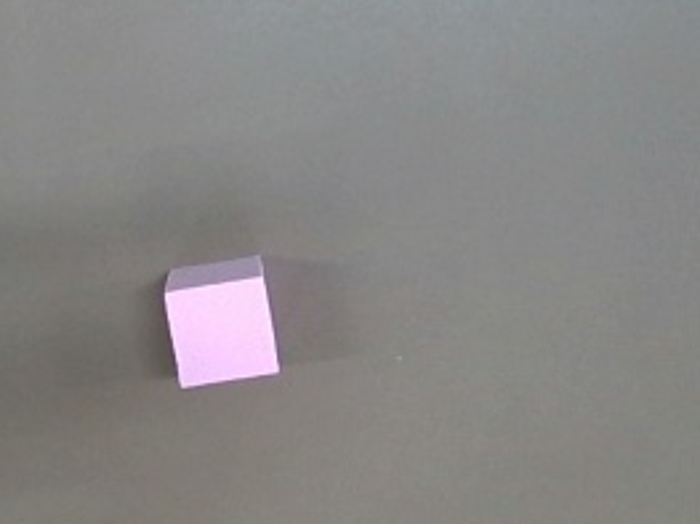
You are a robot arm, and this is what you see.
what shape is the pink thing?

a cube

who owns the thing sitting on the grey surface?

can't tell from the photo

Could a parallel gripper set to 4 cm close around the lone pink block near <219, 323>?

No

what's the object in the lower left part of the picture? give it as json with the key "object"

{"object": "pink block"}

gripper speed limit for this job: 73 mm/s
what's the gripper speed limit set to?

73 mm/s

